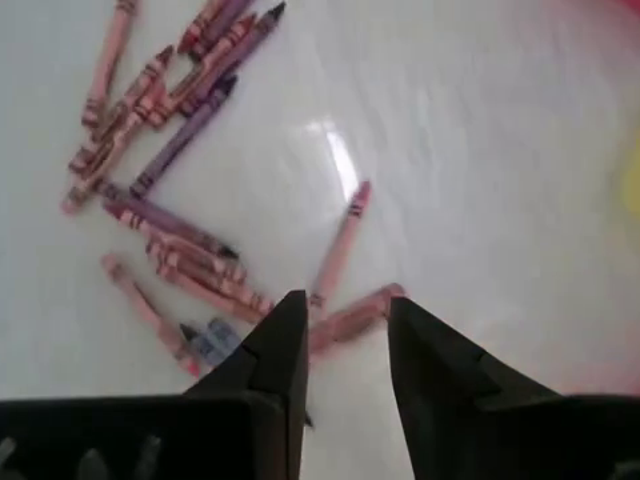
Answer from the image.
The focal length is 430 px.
The actual distance between the crayons at (167, 94) and the spot at pixel (347, 131) is close to 107 millimetres.
The spot at pixel (252, 58) and the spot at pixel (611, 258) sit about 264 millimetres from each other.
The depth of the spot at pixel (99, 202) is 236 millimetres.
Comparing the crayons at (167, 94) with the spot at pixel (536, 223), the nearer to the camera is the crayons at (167, 94).
The spot at pixel (60, 207) has a depth from the camera of 232 millimetres.
Of the spot at pixel (6, 251) and the spot at pixel (611, 258), nearest the camera position is the spot at pixel (6, 251).
The distance separating the spot at pixel (536, 223) and the spot at pixel (60, 207) is roughly 286 millimetres.
The spot at pixel (347, 131) sits 262 millimetres from the camera.
